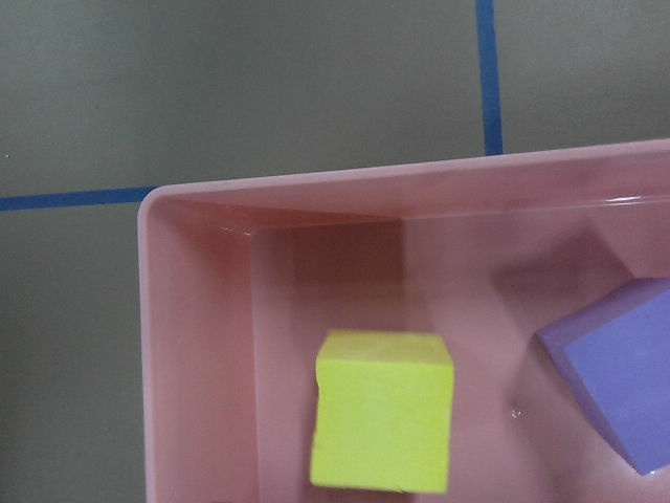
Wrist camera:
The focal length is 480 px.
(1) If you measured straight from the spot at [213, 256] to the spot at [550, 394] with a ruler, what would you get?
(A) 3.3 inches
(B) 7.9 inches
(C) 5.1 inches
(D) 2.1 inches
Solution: B
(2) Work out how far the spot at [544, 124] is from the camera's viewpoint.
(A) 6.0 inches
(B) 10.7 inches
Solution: B
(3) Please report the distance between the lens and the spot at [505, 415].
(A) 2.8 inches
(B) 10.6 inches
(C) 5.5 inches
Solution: B
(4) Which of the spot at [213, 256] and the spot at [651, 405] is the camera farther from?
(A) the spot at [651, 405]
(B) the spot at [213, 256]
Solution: B
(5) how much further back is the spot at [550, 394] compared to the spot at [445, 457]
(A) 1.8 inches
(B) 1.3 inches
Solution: A
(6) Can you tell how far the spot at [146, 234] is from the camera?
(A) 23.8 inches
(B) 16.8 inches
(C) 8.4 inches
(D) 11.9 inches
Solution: C
